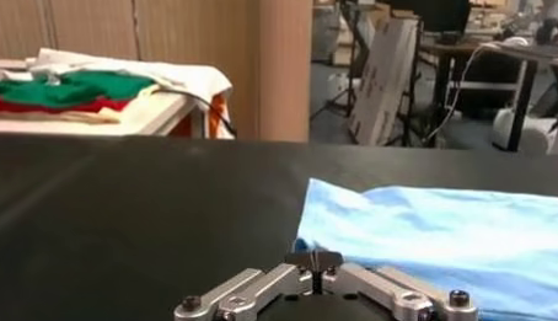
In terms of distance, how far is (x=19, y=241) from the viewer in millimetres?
326

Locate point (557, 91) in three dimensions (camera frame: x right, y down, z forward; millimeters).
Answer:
(2018, -497, 2811)

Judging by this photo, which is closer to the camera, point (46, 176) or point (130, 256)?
point (130, 256)

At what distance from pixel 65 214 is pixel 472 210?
0.37 metres

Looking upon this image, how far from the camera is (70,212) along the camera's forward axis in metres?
0.37

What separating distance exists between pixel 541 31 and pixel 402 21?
936 millimetres

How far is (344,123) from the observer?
3373mm

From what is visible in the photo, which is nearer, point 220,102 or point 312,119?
point 220,102

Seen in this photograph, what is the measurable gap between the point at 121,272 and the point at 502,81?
399.8cm

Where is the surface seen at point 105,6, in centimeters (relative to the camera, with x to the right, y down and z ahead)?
(-68.6, -60.6, 162.0)

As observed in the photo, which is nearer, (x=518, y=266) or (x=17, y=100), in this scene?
(x=518, y=266)

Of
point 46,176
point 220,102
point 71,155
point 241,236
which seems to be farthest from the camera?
point 220,102

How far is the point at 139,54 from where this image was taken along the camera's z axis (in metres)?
1.62

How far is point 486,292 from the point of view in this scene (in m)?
0.27

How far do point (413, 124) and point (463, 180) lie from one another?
6.719 feet

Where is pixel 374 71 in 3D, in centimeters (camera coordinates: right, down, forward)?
(65.1, -60.1, 272.1)

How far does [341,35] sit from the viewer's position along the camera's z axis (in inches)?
212.43

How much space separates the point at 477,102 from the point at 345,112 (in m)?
1.25

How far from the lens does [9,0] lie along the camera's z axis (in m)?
1.72

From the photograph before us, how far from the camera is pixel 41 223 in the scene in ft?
1.15

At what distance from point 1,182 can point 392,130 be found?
7.744 ft

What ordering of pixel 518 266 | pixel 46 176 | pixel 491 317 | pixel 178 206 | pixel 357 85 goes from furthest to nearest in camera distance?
pixel 357 85
pixel 46 176
pixel 178 206
pixel 518 266
pixel 491 317

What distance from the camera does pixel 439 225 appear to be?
345mm
